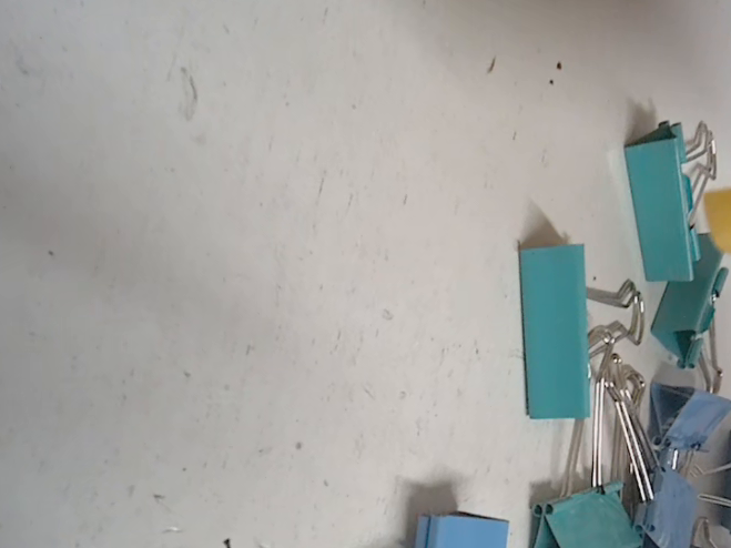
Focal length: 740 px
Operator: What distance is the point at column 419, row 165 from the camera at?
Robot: 20.8 cm
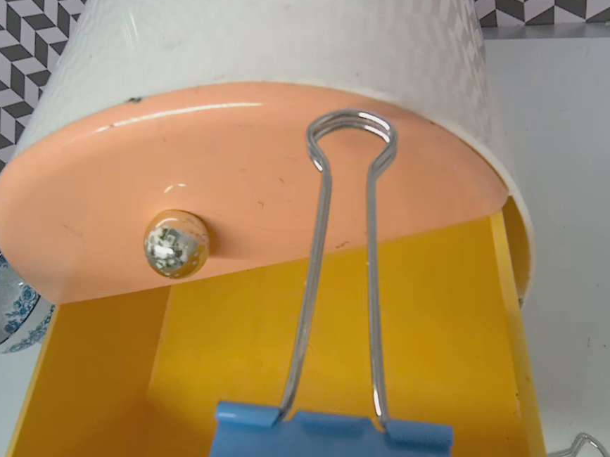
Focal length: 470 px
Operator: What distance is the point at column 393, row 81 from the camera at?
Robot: 13.4 cm
